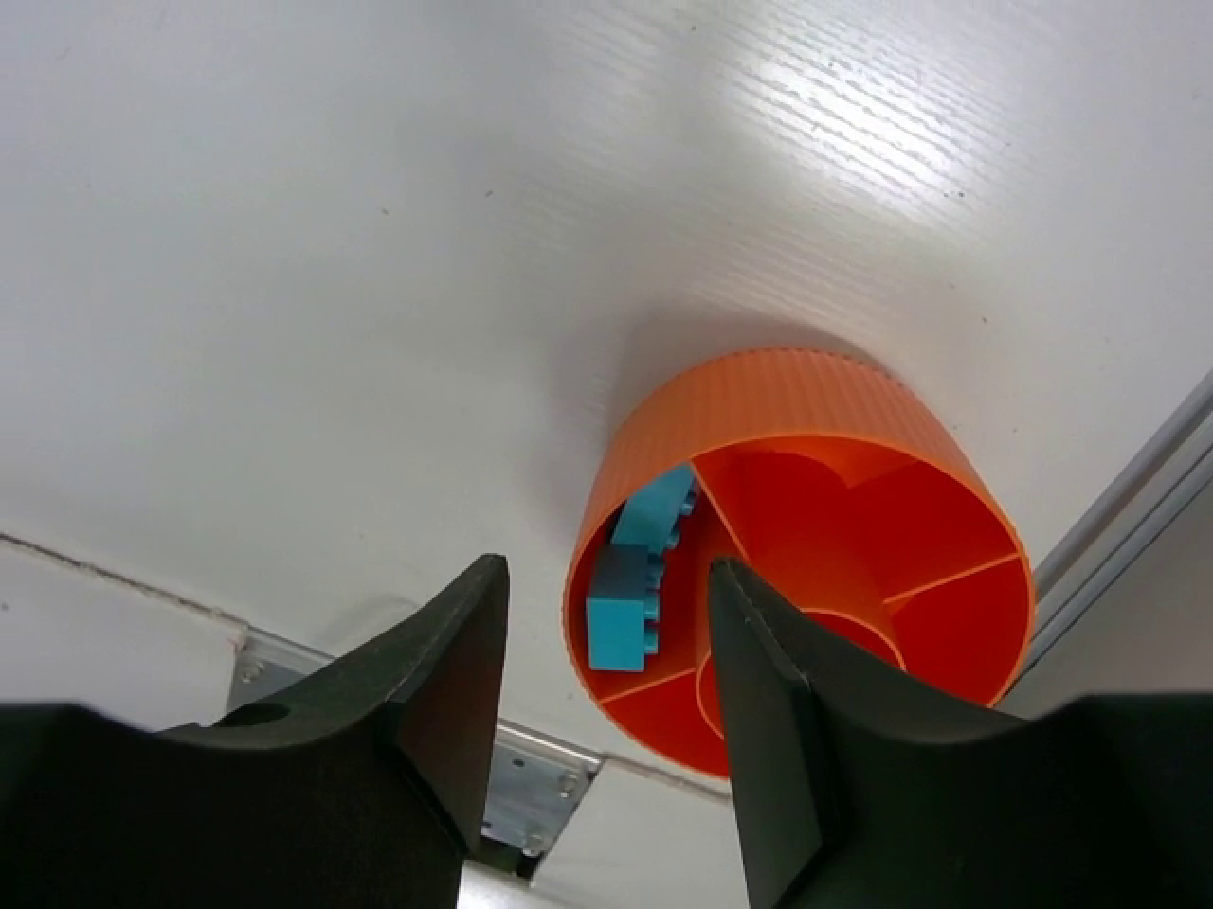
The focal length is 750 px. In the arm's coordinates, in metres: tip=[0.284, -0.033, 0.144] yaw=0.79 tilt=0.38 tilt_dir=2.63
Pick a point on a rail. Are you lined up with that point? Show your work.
Rail: pixel (1138, 502)
Where the gripper would land: (653, 325)
Error right in the image: about 0.211 m
Error up in the image: about -0.075 m
Image right, in the arm's axes = (cos(yaw), sin(yaw)) = (cos(0.79), sin(0.79)) = (0.704, 0.710)
Image up, in the arm's axes = (-sin(yaw), cos(yaw)) = (-0.710, 0.704)
Move = error right * image right + error up * image up = 0.211 * (0.704, 0.710) + (-0.075) * (-0.710, 0.704) = (0.202, 0.097) m
Target = tip + move = (0.284, -0.033) + (0.202, 0.097) = (0.486, 0.064) m
Distance to move = sqrt(0.202^2 + 0.097^2) = 0.224 m
Lined up (within 0.02 m)? 0.224 >= 0.02, so no
